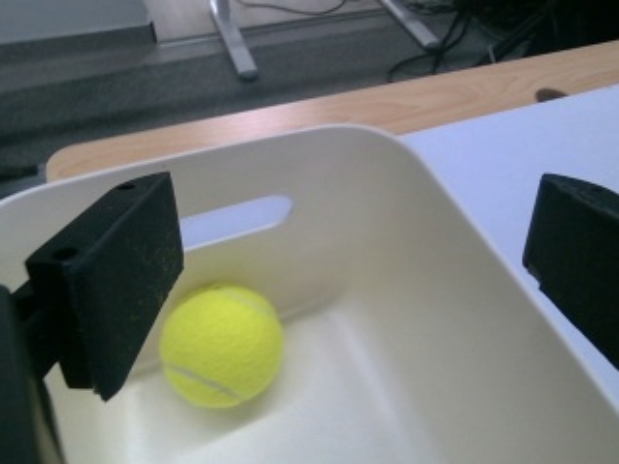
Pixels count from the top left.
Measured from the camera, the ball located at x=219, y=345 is 0.21 metres away.
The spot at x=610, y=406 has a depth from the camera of 0.12 metres.
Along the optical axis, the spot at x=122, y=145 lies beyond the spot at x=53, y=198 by 0.24 metres.
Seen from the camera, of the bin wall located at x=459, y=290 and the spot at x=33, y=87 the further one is the spot at x=33, y=87.
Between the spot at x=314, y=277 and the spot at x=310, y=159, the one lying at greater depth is the spot at x=314, y=277.
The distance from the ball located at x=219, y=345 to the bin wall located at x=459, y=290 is 0.12 metres.
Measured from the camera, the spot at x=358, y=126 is 0.19 metres away.
